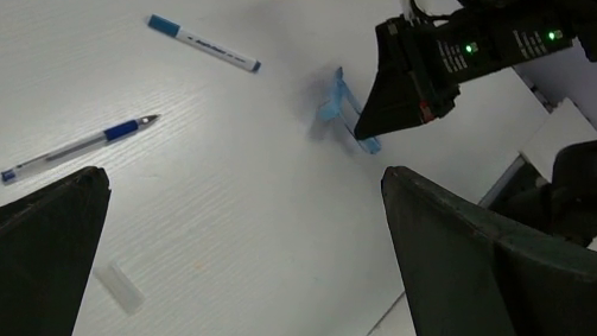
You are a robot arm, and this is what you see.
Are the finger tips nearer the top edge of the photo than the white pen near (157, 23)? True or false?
False.
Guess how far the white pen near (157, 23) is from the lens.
Roughly 463 millimeters.
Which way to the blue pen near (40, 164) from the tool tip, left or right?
Left.
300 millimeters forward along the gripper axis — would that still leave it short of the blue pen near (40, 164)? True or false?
False.
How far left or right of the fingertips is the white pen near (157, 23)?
Left by 98 millimeters.
